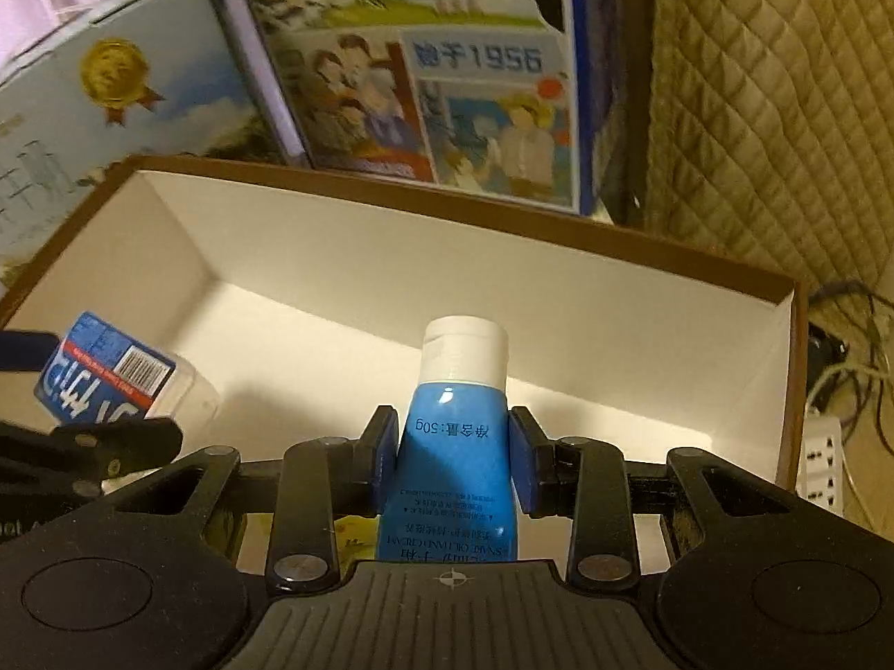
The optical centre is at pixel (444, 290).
Measured from the camera, what are the coordinates of the blue hand cream tube along x right, y down, z forward? Please use cm.
[0.0, 4.8, 11.4]
